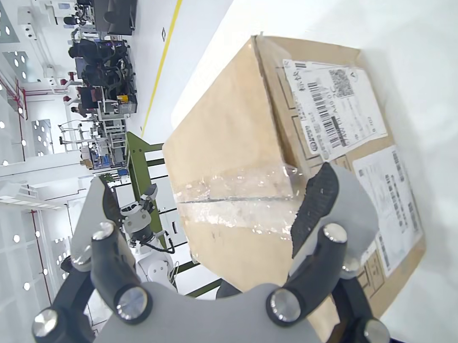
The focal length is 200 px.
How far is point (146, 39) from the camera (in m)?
3.08
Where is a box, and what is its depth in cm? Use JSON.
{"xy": [238, 157], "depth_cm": 18.3}
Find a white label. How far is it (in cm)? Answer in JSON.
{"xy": [380, 173], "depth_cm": 17.5}
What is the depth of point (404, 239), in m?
0.17
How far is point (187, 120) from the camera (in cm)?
26.6
